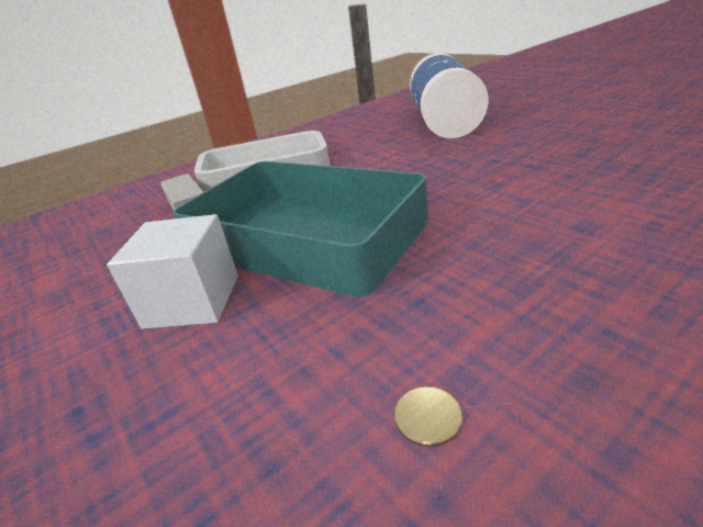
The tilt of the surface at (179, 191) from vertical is 90°.
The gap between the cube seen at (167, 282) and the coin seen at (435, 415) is 0.108 meters.
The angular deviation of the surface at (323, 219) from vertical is 90°.
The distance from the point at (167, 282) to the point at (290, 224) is 0.110 meters.
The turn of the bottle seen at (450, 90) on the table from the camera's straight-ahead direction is 6°.
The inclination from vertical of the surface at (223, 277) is 0°.
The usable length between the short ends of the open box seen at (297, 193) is 0.138 meters.
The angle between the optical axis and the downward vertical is 57°.
